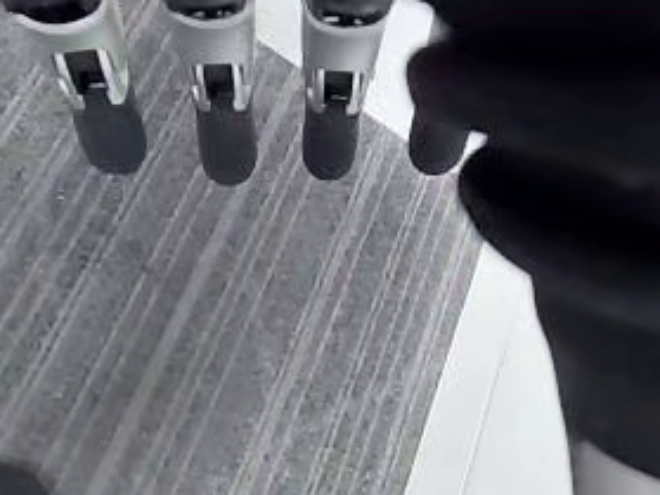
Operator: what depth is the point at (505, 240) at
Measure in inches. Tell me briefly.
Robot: 2.8 inches or so.
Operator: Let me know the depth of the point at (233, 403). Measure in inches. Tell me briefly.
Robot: It's about 24.7 inches away.
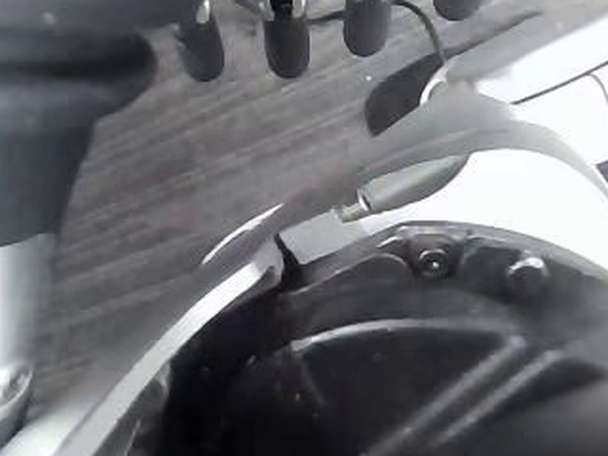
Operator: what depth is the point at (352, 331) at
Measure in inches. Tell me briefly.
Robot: 2.5 inches or so.
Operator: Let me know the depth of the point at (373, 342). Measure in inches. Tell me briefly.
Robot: It's about 2.5 inches away.
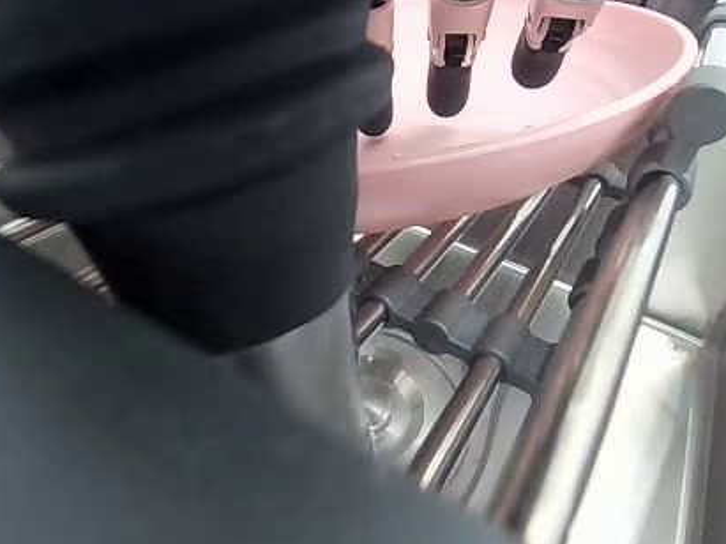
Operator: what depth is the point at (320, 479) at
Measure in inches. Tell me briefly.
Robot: 2.1 inches or so.
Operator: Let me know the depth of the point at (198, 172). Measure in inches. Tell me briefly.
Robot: It's about 1.9 inches away.
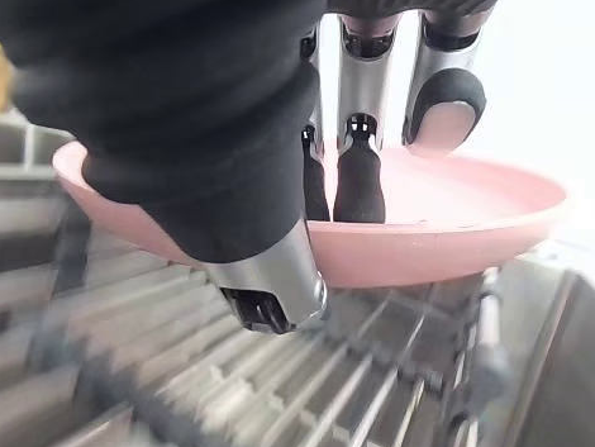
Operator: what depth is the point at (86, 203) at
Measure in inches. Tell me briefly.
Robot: 4.6 inches or so.
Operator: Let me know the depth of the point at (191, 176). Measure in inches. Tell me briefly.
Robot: It's about 2.2 inches away.
